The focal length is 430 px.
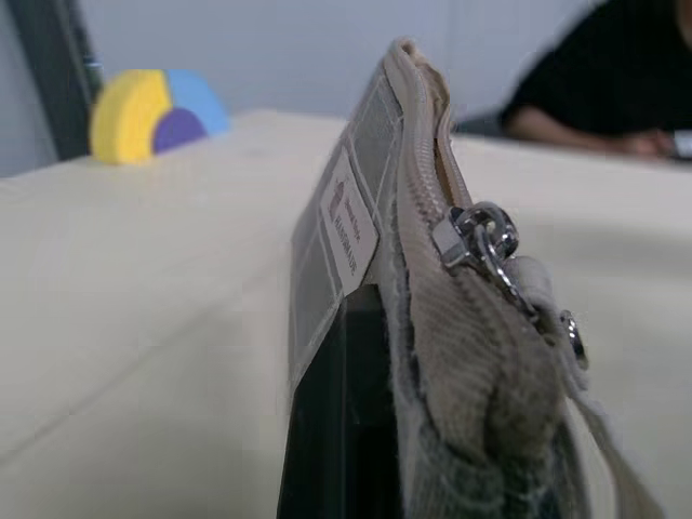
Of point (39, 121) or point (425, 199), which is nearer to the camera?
point (425, 199)

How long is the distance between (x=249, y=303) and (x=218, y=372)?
0.197 ft

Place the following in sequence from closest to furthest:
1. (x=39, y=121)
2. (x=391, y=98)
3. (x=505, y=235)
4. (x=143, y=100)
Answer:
(x=505, y=235)
(x=391, y=98)
(x=143, y=100)
(x=39, y=121)

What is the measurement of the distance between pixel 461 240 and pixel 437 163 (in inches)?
1.07

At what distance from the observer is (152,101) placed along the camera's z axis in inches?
20.90

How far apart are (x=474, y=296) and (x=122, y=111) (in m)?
0.553

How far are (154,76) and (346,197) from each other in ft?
1.643

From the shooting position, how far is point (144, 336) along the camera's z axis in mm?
246

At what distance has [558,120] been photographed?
91.3cm

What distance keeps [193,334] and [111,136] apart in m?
0.371

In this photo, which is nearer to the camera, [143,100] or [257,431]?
[257,431]

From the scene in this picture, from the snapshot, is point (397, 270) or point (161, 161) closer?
point (397, 270)

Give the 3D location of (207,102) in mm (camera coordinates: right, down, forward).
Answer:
(-197, -225, 603)

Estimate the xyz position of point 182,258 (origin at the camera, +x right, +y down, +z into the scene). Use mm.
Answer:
(-123, -1, 321)

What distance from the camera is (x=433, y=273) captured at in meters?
0.069

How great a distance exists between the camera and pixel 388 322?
0.070 metres

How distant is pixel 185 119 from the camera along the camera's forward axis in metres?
0.577

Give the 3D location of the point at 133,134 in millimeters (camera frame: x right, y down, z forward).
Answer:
(-259, -154, 517)

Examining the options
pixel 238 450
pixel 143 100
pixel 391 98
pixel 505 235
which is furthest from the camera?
pixel 143 100

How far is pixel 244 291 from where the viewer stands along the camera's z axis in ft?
0.936

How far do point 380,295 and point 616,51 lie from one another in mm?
1055

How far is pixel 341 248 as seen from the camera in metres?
0.132

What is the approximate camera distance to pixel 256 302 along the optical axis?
0.275m
